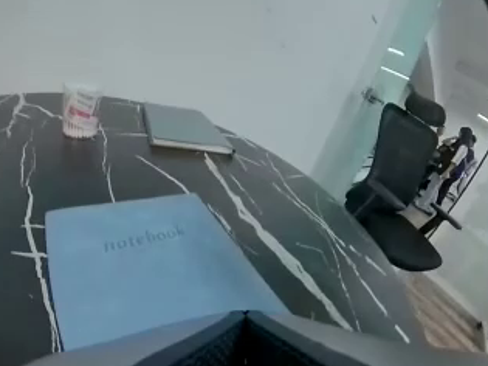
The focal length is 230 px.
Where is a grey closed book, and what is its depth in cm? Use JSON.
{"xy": [188, 127], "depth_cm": 44.3}
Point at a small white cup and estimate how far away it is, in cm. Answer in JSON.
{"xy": [79, 109], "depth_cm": 27.4}
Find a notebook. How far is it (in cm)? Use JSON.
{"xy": [152, 265], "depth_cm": 17.8}
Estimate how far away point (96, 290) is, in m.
0.141
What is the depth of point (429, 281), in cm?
203.8
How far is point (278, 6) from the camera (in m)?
0.669
